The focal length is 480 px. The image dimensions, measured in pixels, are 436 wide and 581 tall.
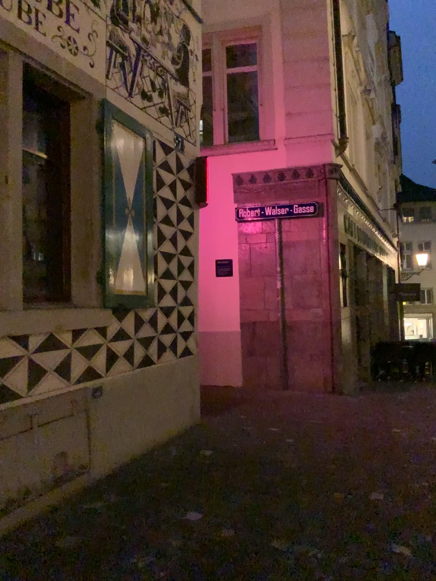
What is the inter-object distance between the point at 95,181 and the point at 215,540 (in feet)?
8.48

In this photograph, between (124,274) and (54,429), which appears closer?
(54,429)

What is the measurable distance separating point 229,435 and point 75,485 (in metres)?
1.72

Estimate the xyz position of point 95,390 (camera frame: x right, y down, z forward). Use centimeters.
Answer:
(-91, 80, 361)

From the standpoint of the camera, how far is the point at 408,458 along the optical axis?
155 inches

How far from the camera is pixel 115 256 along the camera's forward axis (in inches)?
151

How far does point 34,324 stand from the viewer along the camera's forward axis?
2.99 m

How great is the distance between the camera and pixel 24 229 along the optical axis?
3.06 metres

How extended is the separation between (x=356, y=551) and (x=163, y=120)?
385 centimetres

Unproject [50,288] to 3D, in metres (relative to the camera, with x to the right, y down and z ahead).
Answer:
(-1.32, 0.03, 3.81)

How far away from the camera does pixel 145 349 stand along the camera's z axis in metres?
4.27

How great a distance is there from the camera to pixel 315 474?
141 inches

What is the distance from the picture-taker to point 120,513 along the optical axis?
9.72 ft

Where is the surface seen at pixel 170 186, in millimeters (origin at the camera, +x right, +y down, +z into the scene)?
(-456, -958, 4699)

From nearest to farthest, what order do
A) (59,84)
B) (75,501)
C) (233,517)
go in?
(233,517), (75,501), (59,84)

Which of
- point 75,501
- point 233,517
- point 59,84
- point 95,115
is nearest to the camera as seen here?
point 233,517

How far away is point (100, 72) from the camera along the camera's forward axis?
371 cm

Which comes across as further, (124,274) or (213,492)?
(124,274)

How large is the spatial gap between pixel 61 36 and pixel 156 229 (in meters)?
1.72

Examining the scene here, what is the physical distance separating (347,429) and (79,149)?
3.60 metres

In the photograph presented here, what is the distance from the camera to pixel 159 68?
4621 millimetres

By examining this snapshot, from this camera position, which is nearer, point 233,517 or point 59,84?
point 233,517

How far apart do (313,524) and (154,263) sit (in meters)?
2.50
